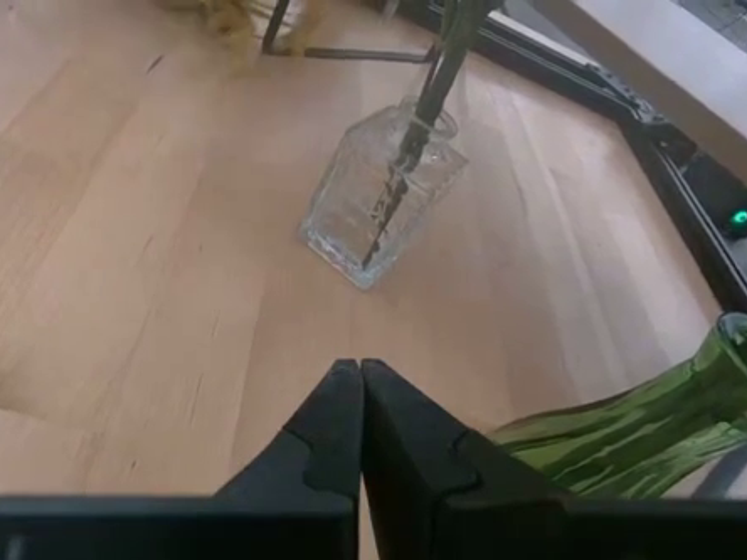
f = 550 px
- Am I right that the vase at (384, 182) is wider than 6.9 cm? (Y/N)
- N
